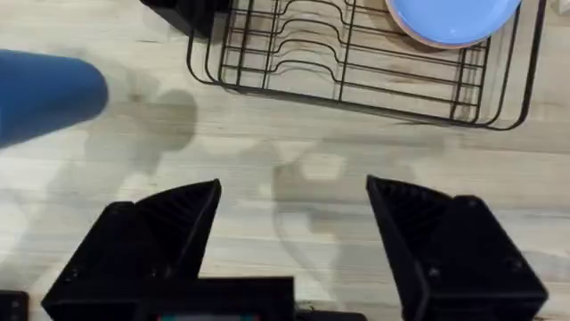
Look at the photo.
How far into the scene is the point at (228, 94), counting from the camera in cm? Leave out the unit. 47.9
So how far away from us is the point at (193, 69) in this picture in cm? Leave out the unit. 48.1
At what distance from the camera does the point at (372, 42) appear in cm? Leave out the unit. 47.0
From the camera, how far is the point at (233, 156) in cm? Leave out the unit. 47.7
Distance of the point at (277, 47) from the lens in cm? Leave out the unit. 47.5
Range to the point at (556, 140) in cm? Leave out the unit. 46.4
